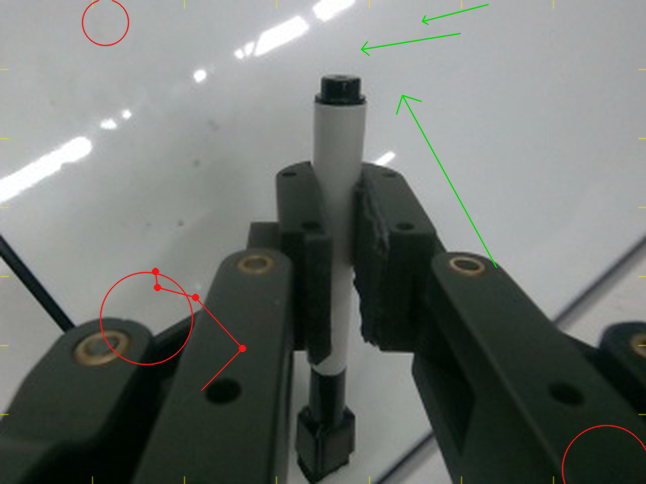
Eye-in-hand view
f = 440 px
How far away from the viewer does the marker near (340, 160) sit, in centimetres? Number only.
9.9
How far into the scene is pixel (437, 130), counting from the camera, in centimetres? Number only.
15.1
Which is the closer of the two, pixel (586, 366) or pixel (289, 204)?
pixel (586, 366)
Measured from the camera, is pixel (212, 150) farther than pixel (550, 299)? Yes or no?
no
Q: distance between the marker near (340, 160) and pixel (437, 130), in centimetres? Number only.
6.6
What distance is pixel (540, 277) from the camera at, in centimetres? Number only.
17.9
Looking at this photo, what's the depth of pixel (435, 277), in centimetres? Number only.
7.8
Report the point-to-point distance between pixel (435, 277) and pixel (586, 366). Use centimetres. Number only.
2.6
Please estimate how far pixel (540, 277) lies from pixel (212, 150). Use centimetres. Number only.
13.7
